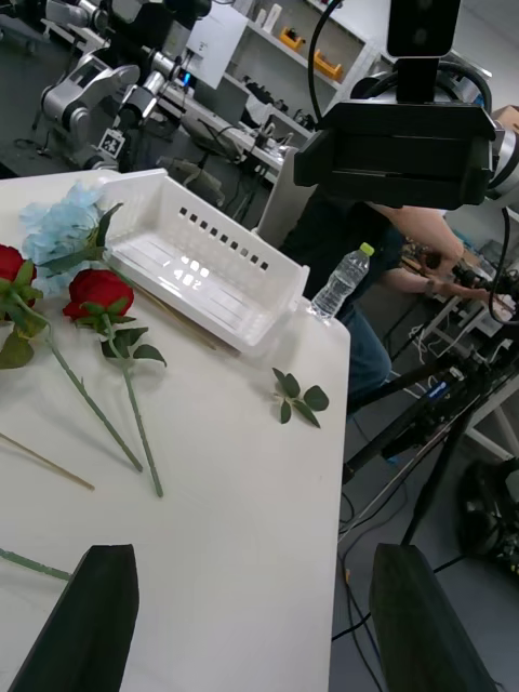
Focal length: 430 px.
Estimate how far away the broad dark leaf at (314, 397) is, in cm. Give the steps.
True span ≈ 4.4 cm
Endpoints: (307, 390), (325, 408)
Span in pixels = √((325 − 307)² + (408 − 390)²) = 25 px
Depth = focal length × true span ÷ span in pixels = 430 × 4.4 ÷ 25 = 75.7 cm
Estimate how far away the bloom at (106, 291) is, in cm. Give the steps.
True span ≈ 7.5 cm
Endpoints: (71, 296), (131, 289)
Span in pixels = √((131 − 71)² + (296 − 289)²) = 60 px
Depth = focal length × true span ÷ span in pixels = 430 × 7.5 ÷ 60 = 53.8 cm
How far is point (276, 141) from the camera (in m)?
2.95
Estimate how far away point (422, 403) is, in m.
1.22
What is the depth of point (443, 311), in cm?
409.4
